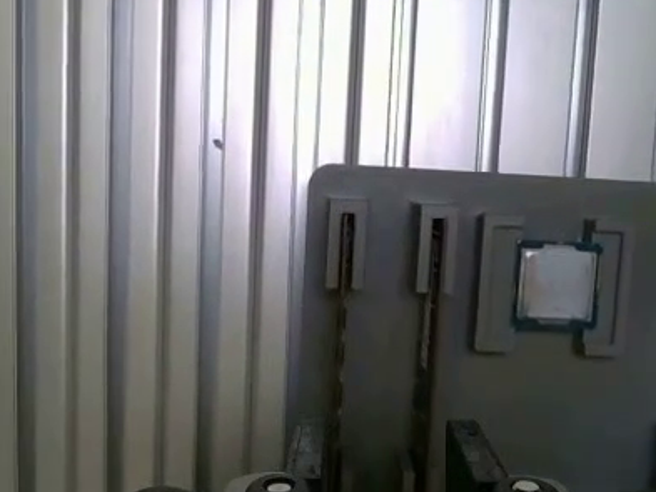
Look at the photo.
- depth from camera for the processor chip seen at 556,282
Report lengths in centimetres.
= 27.2
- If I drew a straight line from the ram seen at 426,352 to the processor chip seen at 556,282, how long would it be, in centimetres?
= 6.2
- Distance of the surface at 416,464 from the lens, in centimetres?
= 28.6
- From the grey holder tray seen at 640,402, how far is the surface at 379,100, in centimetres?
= 17.6
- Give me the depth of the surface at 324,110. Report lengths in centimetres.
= 28.4
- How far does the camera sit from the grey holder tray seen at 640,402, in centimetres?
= 28.8
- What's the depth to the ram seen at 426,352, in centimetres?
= 28.1
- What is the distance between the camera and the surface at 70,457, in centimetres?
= 29.4
